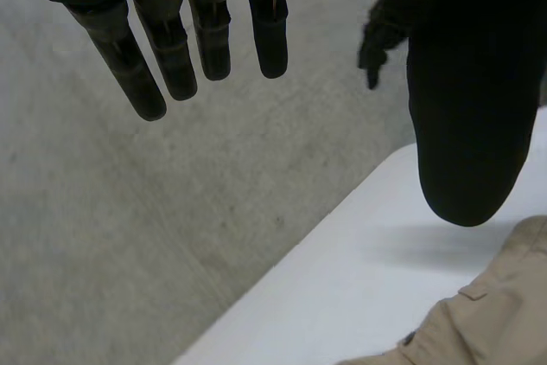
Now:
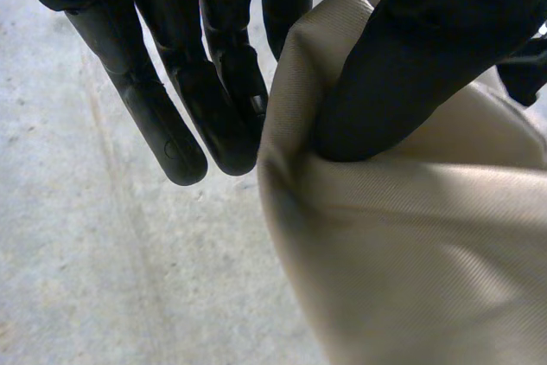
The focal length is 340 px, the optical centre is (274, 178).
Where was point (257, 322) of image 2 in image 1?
[248, 162]
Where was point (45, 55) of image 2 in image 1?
out of view
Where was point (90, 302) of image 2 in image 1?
[61, 183]
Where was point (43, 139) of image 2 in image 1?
out of view
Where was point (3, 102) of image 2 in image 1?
out of view
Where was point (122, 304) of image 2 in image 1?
[97, 177]
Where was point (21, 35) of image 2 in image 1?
out of view
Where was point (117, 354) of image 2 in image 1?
[112, 224]
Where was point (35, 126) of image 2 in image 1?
out of view
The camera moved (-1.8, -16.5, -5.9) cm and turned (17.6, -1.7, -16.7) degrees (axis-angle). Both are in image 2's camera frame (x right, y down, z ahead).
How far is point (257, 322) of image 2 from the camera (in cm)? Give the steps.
Match in image 1: (248, 162)
Lens distortion: small
With the camera's turn undone = (248, 162) rotated by (-17.6, 1.7, 16.7) degrees = (248, 261)
Parallax in y = 261 - 322 = -61 px
Pixels from centre = 261 - 178 = 83 px
Depth = (focal length * move down - pixels from centre * move ahead) / parallax = (340 * (-16.5) - 83 * (-5.9)) / (-61) = (-5610 - (-489.7)) / (-61) = -5120.3 / (-61) = 83.9 cm
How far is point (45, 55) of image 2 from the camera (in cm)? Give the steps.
Match in image 1: out of view, so can't triangulate
Depth: about 77.1 cm
